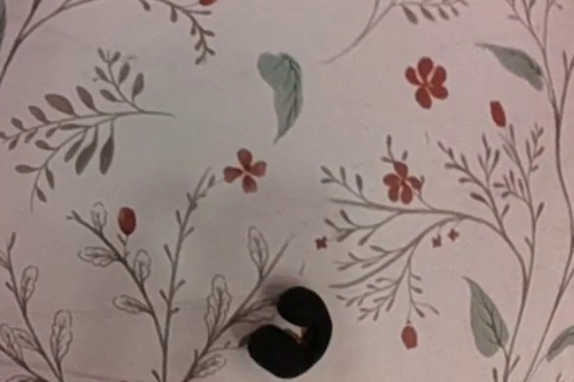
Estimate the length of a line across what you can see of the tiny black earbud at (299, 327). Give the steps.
Real span ≈ 2.7 cm
Edges: (267, 370), (321, 299)
Apparent span = √((321 - 267)² + (370 - 299)²) = 89 px
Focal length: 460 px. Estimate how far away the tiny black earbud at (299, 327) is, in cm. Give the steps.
Distance from the camera = focal length × real span / apparent span = 460 × 2.7 / 89 = 14.0 cm
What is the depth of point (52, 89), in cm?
13.4
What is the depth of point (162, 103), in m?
0.135
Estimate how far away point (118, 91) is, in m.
0.135
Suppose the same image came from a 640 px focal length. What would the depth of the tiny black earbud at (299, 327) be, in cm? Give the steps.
Distance from the camera = focal length × real span / apparent span = 640 × 2.7 / 89 = 19.4 cm
